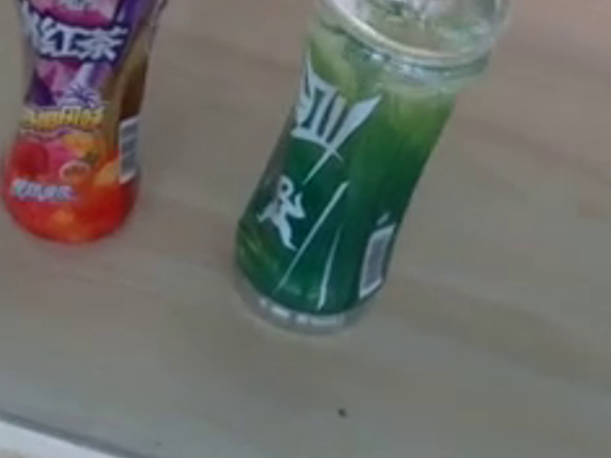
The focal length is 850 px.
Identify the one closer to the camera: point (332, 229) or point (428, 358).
point (332, 229)
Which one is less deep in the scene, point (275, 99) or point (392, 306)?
point (392, 306)
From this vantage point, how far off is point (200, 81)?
504 mm
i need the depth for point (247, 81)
515 mm
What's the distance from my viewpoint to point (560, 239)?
496 mm
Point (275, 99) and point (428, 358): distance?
183 mm
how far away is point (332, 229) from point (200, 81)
199 mm
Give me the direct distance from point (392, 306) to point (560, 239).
125 mm
